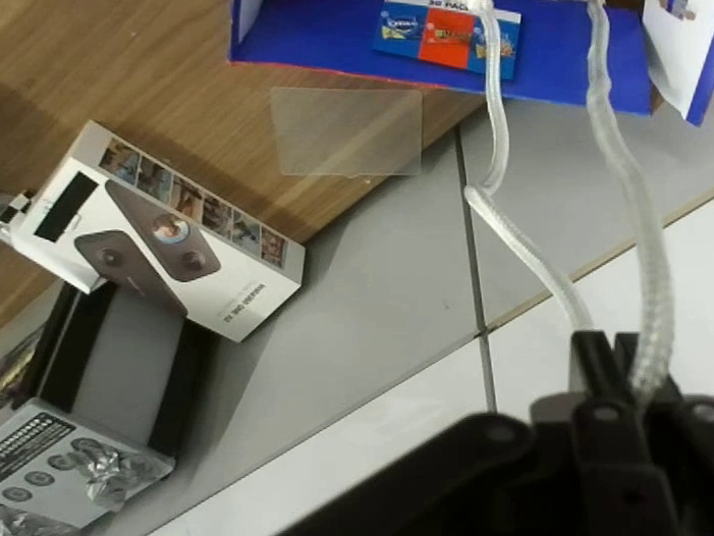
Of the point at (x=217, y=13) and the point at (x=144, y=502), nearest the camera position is the point at (x=217, y=13).
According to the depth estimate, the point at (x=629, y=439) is 4.5 inches from the camera.
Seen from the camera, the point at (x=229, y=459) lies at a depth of 27.9 inches.
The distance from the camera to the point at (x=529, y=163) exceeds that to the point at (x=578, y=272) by 4.5 inches.
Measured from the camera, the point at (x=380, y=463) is 21.6 inches away.
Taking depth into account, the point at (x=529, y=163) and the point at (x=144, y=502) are 19.8 inches apart.
